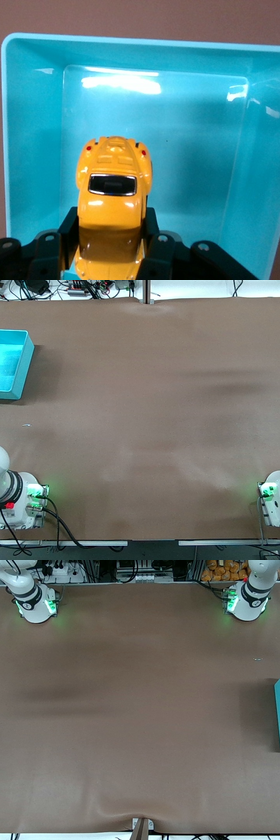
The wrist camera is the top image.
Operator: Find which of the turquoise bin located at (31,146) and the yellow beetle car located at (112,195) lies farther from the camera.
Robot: the turquoise bin
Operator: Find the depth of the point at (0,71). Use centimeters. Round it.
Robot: about 28 centimeters
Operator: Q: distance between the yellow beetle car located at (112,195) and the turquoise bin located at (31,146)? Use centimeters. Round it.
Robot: about 15 centimeters
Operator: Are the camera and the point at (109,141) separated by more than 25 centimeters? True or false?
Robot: false
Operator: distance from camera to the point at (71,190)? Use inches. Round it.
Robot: about 12 inches
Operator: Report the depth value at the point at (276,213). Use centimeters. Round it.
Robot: about 19 centimeters
